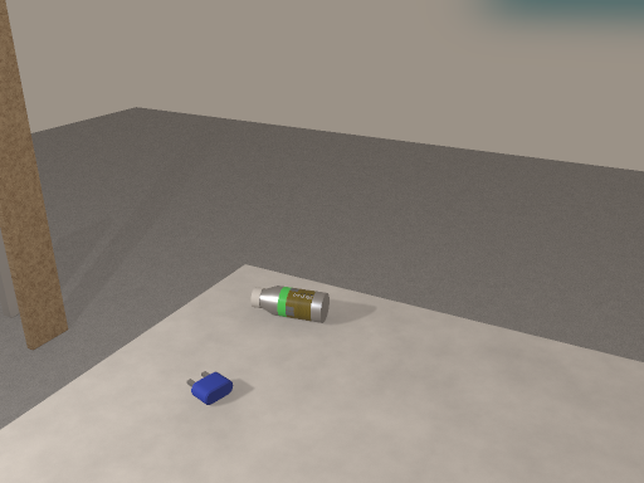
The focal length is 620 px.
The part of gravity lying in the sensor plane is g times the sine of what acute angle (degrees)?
66°
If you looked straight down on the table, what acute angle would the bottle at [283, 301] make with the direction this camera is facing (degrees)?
73°
